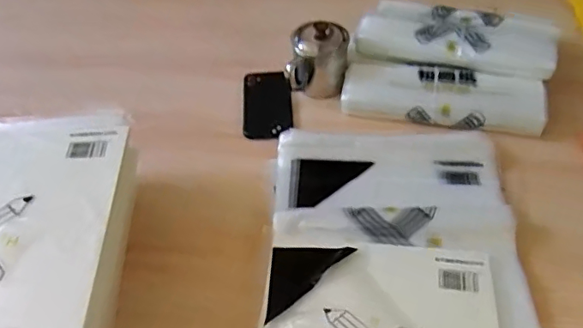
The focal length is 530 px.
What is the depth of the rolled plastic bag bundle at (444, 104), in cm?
81.4
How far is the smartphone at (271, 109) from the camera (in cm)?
85.1
